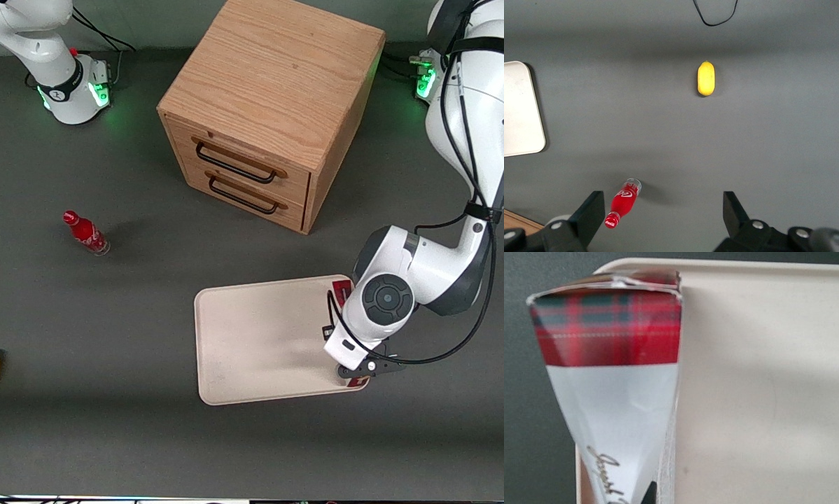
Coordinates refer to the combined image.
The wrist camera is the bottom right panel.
the tray @ (813, 417) distance from viewpoint (cm): 22.5
farther from viewpoint the spot at pixel (511, 376) vs the red cookie box @ (610, 366): spot at pixel (511, 376)
which farther the spot at pixel (511, 495) or the spot at pixel (607, 478): spot at pixel (511, 495)
the spot at pixel (607, 290) camera distance (cm): 9.6
